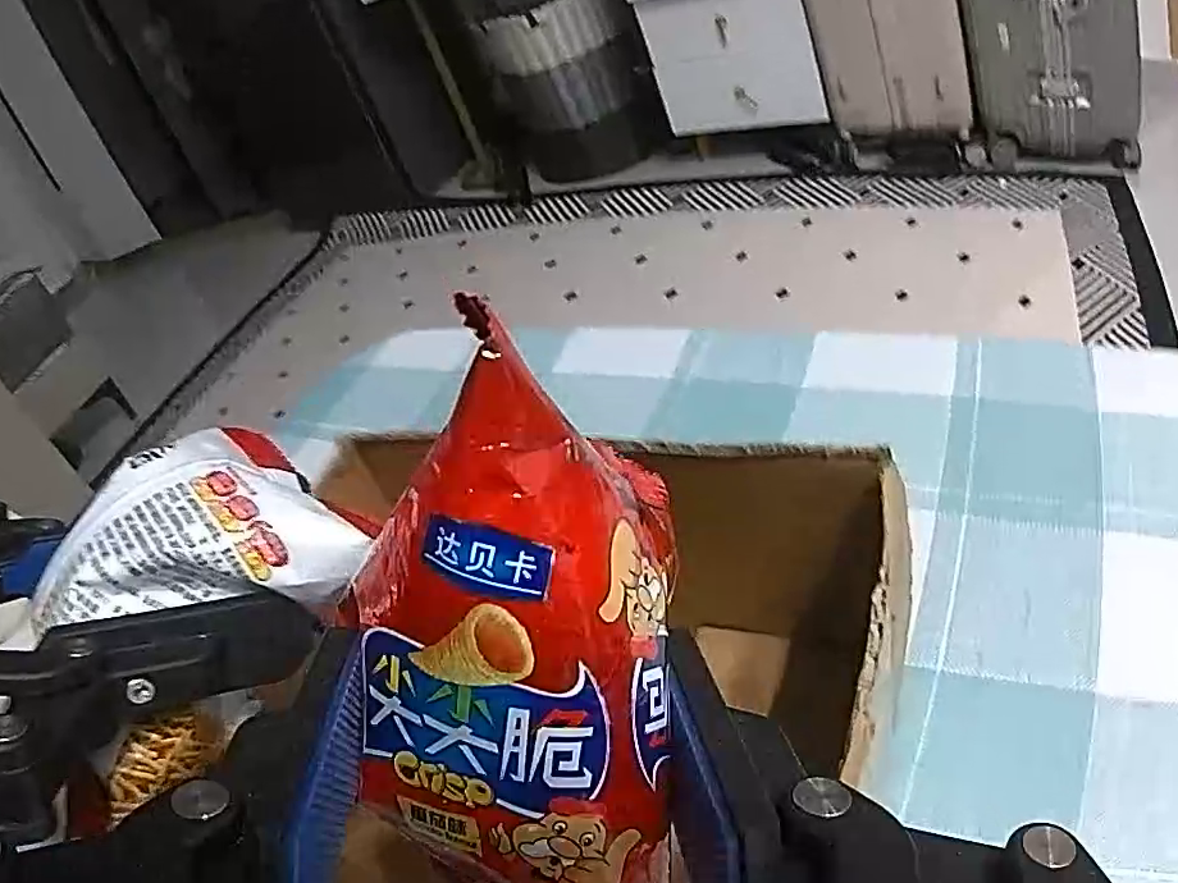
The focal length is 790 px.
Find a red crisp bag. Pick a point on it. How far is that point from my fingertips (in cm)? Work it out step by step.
Where the fingertips would meet: pixel (511, 678), depth ≈ 12.9 cm
Red crisp bag: pixel (508, 598), depth ≈ 9.3 cm
Forward = object depth − fingertip depth = 9.3 − 12.9 = -3.6 cm
Right of the fingertips ≈ -0.1 cm
Down from the fingertips ≈ -2.0 cm
Total distance = √(forward² + right² + down²) = √((-3.6)² + (-0.1)² + (-2.0)²) = 4.1 cm
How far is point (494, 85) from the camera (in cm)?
190.7
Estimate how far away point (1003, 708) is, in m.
0.234
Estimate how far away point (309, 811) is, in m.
0.074
